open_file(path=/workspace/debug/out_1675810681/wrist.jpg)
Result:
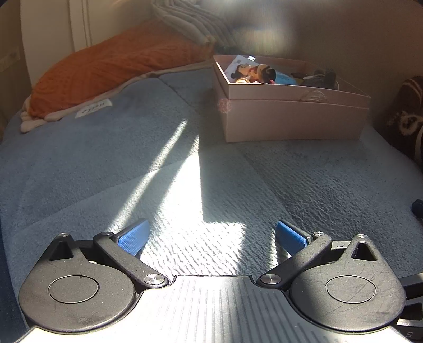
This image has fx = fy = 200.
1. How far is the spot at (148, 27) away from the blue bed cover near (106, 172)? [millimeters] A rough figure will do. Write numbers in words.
six hundred fifty millimetres
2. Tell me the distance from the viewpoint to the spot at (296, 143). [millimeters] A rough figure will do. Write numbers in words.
two hundred twelve millimetres
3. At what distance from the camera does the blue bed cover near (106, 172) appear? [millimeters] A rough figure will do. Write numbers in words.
one hundred ninety-six millimetres
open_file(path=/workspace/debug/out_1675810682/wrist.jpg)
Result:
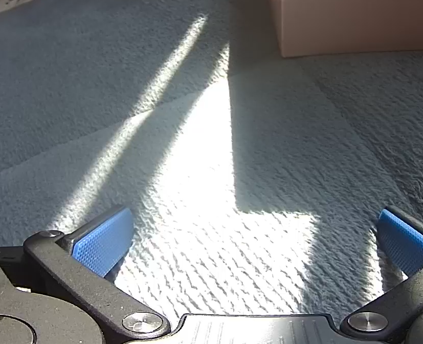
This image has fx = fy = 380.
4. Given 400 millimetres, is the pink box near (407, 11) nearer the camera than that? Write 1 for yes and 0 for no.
1
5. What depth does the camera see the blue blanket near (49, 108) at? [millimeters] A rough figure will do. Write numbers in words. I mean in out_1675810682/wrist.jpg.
two hundred twelve millimetres
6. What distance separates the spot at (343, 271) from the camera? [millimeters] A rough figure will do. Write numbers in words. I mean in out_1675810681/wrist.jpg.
fifty-six millimetres
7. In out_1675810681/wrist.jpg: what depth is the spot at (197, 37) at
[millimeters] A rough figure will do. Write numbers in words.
four hundred eighty-six millimetres
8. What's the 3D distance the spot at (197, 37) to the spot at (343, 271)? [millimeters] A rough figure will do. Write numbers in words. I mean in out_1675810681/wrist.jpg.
six hundred twenty-six millimetres
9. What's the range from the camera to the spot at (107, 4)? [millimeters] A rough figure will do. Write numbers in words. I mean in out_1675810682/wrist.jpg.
three hundred eleven millimetres
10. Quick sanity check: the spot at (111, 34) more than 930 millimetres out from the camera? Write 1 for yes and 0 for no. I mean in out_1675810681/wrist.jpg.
0
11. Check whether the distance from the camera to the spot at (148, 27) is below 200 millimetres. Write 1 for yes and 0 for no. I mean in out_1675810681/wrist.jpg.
0
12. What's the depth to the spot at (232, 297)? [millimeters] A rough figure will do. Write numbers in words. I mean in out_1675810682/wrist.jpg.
one hundred twenty-eight millimetres
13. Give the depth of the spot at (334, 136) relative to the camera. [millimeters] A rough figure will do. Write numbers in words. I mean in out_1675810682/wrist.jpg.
one hundred sixty-nine millimetres
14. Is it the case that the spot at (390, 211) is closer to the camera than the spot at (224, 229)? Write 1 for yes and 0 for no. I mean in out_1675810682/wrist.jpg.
1
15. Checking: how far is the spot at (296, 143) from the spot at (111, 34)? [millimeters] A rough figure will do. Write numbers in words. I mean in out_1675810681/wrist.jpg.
eight hundred fifteen millimetres
